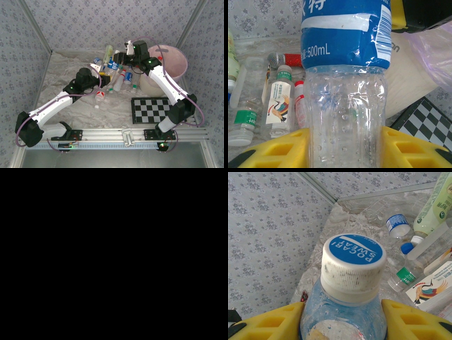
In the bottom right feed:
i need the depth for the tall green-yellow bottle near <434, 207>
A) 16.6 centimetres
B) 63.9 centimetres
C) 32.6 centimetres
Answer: C
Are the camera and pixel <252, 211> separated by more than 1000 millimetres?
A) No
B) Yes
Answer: A
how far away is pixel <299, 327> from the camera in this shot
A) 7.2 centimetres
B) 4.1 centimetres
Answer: A
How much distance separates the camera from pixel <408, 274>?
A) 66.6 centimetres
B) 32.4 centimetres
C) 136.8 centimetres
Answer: B
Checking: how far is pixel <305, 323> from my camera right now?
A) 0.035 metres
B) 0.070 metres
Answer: B
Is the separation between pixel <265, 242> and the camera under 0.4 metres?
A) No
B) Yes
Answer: A
